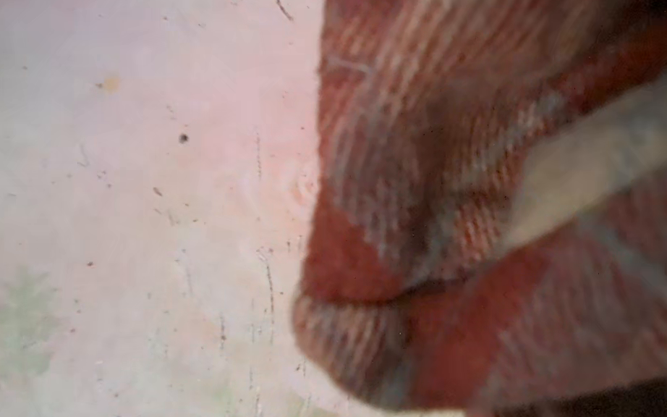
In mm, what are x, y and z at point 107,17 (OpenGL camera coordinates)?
(-82, 69, -218)

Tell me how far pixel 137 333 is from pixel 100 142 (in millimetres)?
67

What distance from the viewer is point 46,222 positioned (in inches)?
8.40

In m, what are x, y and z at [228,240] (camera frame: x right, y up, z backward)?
(-0.036, -0.011, -0.202)

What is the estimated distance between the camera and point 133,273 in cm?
20.7

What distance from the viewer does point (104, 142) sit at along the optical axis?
0.213 meters

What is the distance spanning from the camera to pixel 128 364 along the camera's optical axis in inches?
8.03

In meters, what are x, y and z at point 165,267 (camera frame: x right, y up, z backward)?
(-0.057, -0.020, -0.205)

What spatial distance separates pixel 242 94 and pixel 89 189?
0.062 m

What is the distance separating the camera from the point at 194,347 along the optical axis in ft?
0.658

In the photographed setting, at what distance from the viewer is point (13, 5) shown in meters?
0.224

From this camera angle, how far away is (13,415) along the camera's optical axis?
0.208 metres

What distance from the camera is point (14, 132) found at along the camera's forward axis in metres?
0.219

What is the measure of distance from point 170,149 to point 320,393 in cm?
10.2

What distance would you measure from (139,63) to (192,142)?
0.117ft

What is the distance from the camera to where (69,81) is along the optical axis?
8.57 inches

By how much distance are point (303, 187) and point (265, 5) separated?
71 mm

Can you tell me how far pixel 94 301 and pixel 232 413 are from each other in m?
0.062
